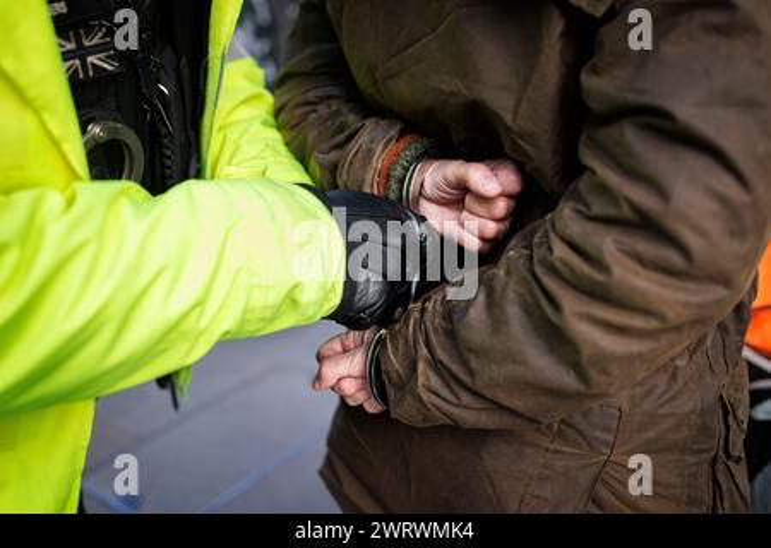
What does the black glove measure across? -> 0.089 metres
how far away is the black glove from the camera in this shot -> 1.061 metres
